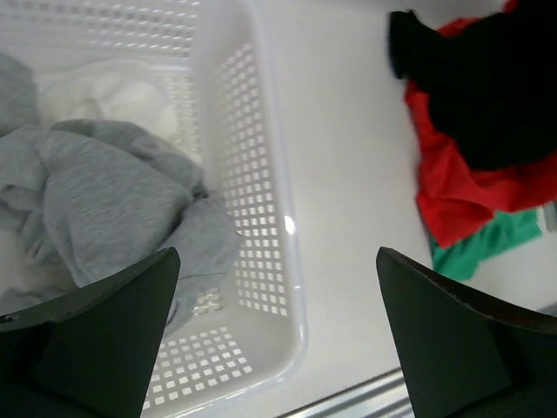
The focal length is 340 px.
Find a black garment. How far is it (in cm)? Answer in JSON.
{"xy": [488, 78], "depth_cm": 45.6}
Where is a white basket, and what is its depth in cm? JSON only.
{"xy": [205, 48], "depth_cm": 33.7}
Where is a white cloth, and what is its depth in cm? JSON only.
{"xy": [115, 89], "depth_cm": 28.8}
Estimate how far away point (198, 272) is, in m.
0.265
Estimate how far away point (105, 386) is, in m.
0.089
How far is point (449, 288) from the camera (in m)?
0.095
